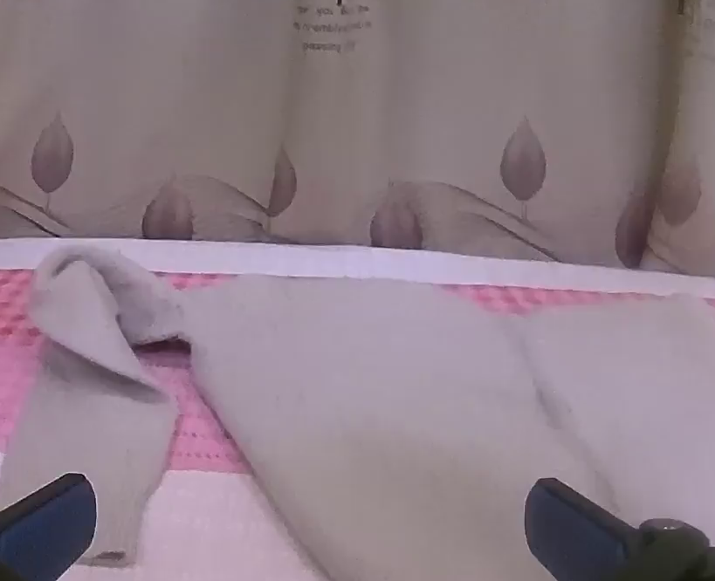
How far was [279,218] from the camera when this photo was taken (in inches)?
26.37

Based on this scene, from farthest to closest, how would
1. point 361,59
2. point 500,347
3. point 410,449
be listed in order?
1. point 361,59
2. point 500,347
3. point 410,449

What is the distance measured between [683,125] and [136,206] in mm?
599

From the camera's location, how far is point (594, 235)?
70.7 cm

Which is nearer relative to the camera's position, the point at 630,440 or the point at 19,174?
the point at 630,440

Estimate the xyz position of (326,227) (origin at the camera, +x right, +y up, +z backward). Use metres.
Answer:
(-0.033, 0.066, -0.680)

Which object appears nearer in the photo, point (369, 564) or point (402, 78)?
point (369, 564)

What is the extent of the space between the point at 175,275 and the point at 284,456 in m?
0.313

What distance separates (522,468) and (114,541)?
207mm

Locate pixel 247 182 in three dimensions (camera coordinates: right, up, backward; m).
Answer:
(-0.113, 0.113, -0.665)

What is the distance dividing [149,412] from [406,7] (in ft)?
1.501

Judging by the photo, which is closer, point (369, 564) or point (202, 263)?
point (369, 564)

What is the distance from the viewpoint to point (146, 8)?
58.8 cm

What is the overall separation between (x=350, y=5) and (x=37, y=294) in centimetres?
39.4

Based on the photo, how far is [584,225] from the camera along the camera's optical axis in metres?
0.703

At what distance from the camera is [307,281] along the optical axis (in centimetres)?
49.8

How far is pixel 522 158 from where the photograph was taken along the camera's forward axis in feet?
2.207

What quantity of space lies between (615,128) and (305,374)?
472 millimetres

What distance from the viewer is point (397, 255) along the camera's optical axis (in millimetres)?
684

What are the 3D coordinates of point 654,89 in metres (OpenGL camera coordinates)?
(0.328, 0.223, -0.639)

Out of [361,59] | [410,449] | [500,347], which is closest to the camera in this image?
[410,449]

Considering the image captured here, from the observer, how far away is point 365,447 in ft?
1.109

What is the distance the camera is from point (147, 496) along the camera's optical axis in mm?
312
